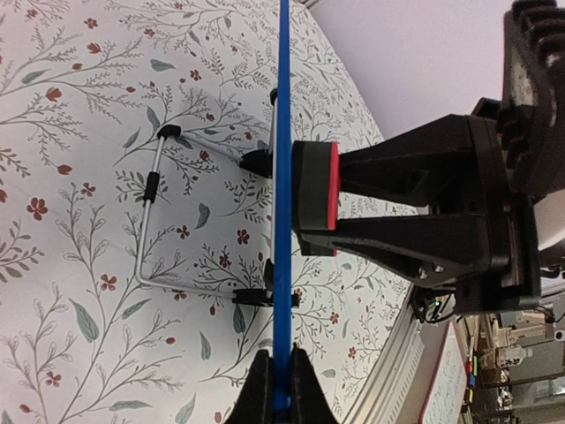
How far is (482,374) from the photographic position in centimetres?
78.5

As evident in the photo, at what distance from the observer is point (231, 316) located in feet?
0.878

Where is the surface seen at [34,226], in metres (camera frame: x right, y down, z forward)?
(-0.179, 0.014, 0.170)

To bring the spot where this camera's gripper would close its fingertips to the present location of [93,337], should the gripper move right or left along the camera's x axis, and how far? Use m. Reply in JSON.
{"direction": "left", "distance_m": 0.136}

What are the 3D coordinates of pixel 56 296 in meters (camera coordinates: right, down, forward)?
(-0.159, 0.063, 0.167)

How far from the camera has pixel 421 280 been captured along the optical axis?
13.6 cm

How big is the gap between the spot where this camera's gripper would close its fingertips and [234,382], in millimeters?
190

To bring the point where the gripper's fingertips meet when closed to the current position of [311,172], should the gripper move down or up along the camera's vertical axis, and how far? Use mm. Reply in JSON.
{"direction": "up", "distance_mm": 66}

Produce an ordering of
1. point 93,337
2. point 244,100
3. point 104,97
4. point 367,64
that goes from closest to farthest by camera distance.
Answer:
point 93,337
point 104,97
point 244,100
point 367,64

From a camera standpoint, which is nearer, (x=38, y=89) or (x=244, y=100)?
(x=38, y=89)

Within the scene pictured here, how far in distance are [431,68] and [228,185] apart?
0.612 meters

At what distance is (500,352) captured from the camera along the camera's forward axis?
75.7cm

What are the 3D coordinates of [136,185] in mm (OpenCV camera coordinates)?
(-124, -20, 241)

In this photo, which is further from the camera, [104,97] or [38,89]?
[104,97]

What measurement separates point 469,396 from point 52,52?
3.909 feet

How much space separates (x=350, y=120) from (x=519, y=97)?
0.561 m

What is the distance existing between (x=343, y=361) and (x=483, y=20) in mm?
763

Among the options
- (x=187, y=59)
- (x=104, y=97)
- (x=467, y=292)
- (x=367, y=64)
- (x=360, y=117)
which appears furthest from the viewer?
(x=367, y=64)

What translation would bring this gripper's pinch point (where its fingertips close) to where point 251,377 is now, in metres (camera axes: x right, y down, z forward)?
(-0.008, -0.005, -0.020)

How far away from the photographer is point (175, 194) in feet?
0.875

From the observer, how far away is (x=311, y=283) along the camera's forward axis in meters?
0.360

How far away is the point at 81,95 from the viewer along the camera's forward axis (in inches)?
8.66

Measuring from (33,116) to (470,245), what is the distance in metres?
0.302

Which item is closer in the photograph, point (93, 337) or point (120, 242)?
point (93, 337)

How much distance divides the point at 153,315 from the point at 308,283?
7.67 inches

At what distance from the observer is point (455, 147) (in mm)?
112

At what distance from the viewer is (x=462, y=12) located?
20.45 inches
